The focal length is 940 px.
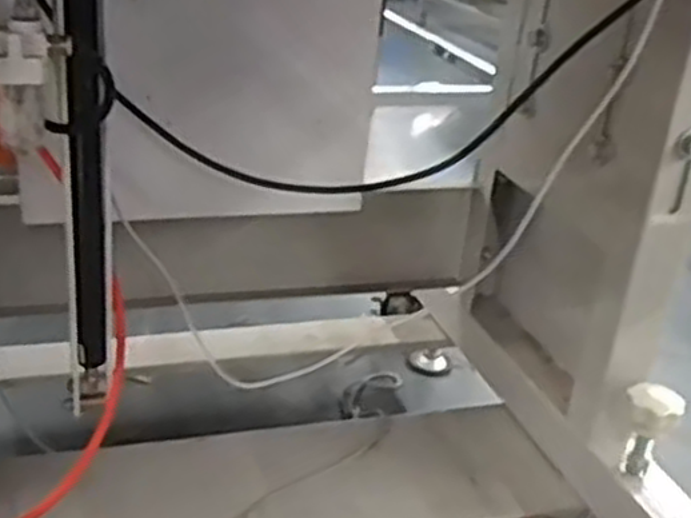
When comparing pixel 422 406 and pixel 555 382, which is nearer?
pixel 555 382

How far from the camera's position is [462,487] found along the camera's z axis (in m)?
1.022

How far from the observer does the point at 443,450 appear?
42.75 inches

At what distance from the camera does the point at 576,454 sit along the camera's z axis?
1.005m

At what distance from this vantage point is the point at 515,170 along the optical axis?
1117 millimetres

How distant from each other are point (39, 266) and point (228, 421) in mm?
360

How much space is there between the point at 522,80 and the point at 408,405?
0.486 meters

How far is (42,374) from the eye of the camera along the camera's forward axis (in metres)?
1.095

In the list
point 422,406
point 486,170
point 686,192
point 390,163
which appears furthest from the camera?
point 390,163

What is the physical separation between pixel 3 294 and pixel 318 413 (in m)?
0.449

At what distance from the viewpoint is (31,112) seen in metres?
0.712

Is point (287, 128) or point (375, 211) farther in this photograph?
point (375, 211)

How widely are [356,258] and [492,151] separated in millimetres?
225

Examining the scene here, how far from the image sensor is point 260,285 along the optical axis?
47.39 inches

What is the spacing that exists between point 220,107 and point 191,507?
421 mm

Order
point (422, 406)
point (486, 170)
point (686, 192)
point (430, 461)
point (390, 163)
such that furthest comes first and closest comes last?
point (390, 163) > point (422, 406) > point (486, 170) > point (430, 461) > point (686, 192)

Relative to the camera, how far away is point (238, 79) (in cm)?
92.7

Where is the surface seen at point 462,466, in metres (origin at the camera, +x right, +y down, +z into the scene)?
(0.132, 0.234, 1.060)

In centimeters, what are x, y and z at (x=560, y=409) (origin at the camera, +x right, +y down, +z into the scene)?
(24.1, 16.8, 105.7)

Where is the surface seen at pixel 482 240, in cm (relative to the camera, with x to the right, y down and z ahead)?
(17.8, -2.3, 123.8)

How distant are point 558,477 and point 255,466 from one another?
0.337 m

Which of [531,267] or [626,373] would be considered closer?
[626,373]

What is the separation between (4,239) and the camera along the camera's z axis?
3.414ft
